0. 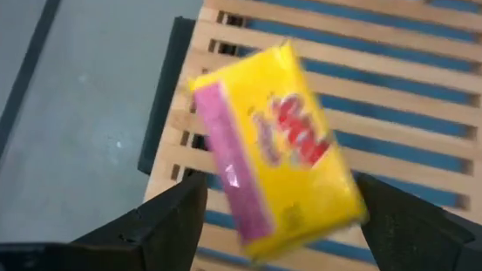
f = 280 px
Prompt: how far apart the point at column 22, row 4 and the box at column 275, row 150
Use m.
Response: Around 1.828 meters.

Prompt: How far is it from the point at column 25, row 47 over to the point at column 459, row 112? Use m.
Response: Somewhere around 1.716 meters.

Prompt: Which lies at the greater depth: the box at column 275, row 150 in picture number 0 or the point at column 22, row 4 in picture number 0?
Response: It would be the point at column 22, row 4 in picture number 0.

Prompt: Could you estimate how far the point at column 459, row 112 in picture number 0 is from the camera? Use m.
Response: 0.206 meters, roughly.

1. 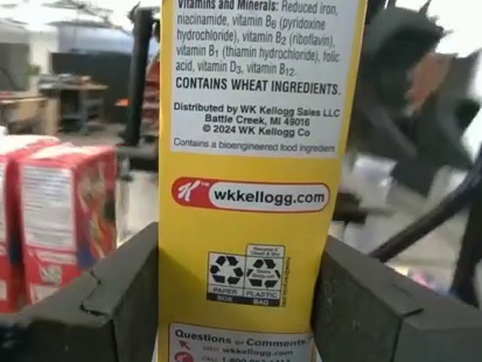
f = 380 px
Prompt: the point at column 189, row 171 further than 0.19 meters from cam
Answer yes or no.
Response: No

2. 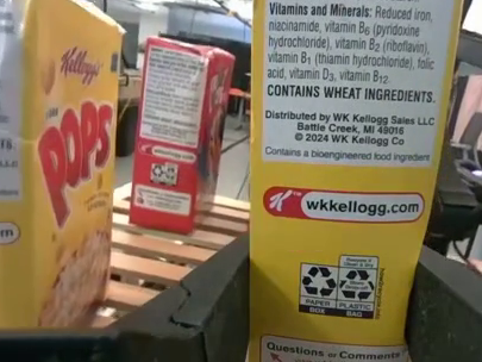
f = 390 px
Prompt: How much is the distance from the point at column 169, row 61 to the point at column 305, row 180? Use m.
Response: 0.172 meters or so.

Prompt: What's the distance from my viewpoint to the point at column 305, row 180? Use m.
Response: It's about 0.080 meters away.

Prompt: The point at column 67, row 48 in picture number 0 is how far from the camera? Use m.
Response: That's 1.353 meters.

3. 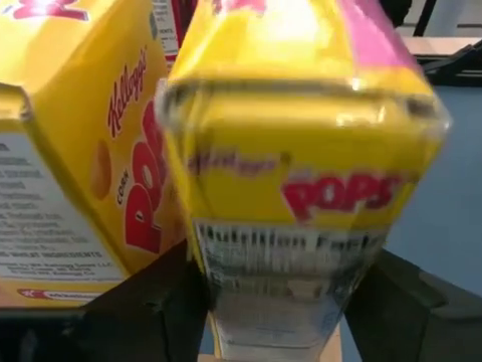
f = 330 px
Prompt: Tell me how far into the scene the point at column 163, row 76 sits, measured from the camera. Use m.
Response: Looks like 0.111 meters.

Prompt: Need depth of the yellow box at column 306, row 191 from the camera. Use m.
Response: Maybe 0.050 meters.

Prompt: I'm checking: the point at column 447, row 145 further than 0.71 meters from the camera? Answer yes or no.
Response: No

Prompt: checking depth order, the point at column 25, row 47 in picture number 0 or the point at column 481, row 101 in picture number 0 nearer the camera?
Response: The point at column 481, row 101 in picture number 0 is closer to the camera.

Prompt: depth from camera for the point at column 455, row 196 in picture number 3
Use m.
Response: It's about 0.390 meters away.

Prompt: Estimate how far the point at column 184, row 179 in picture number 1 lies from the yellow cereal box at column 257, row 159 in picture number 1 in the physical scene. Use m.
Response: Just about 0.016 meters.

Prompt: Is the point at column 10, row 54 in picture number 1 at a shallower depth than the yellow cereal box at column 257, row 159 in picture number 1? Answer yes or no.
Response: No

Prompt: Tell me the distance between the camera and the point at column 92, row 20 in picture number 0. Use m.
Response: Close to 1.367 meters.

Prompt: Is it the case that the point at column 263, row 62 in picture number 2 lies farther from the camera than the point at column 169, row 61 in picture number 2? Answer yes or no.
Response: No

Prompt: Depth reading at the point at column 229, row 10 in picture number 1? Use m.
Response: I'd estimate 0.075 meters.

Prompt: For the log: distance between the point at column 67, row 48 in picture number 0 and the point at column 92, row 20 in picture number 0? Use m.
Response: They're about 0.174 meters apart.

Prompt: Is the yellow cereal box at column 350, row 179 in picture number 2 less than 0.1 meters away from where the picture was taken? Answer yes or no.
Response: Yes

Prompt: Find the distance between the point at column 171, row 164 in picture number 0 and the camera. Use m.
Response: It's 0.218 meters away.

